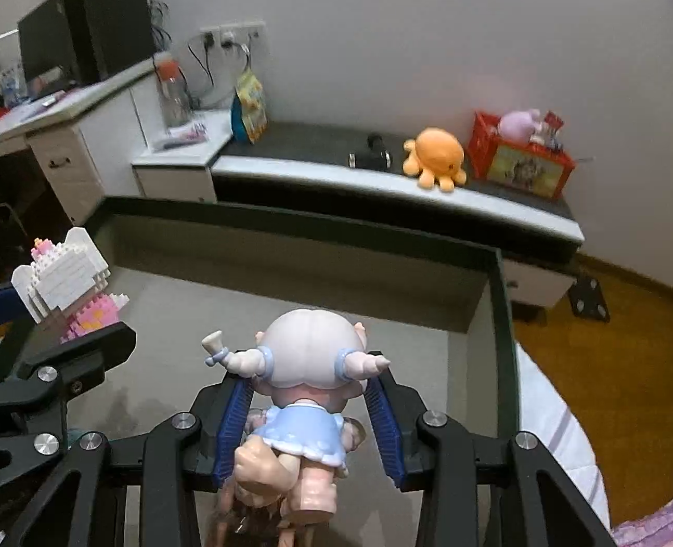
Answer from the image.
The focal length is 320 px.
Query: Which one's nearer, the point at x=34, y=223 or the point at x=133, y=33?
Result: Of the point at x=34, y=223 and the point at x=133, y=33, the lower depth value goes to the point at x=133, y=33.
Query: Give me the range from the camera to the point at x=290, y=382. No need to be exact.
Result: The z-distance from the camera to the point at x=290, y=382 is 4 inches.
Query: distance from camera to the point at x=405, y=138? No need to be exact.
Result: The point at x=405, y=138 has a depth from the camera of 41 inches.
Query: Does the point at x=460, y=129 or the point at x=109, y=249 sit farther from the camera?
Result: When the point at x=460, y=129 and the point at x=109, y=249 are compared by camera distance, the farther is the point at x=460, y=129.
Query: How far away from the viewer does the point at x=327, y=153 sit? No need to be exact.
Result: The distance between the camera and the point at x=327, y=153 comes out to 37 inches.
Query: What is the distance between the point at x=34, y=223 and the point at x=290, y=382, measured point to point? No need to be exact.
Result: The point at x=34, y=223 and the point at x=290, y=382 sit about 83 inches from each other.
